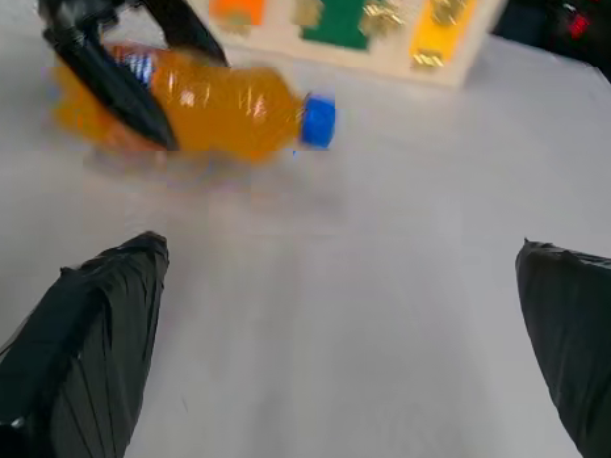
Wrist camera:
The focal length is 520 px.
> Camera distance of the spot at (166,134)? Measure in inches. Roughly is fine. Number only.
11
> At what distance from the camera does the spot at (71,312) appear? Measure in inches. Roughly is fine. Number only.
3
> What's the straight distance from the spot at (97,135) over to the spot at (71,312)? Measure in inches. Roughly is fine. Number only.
9
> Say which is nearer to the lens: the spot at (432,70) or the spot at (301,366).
spot at (301,366)
